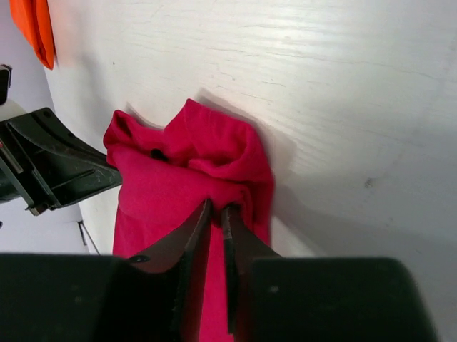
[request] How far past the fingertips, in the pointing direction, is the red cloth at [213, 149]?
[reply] 0.029m along the approach axis.
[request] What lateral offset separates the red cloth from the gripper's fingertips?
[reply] For the red cloth: 0.003m left.
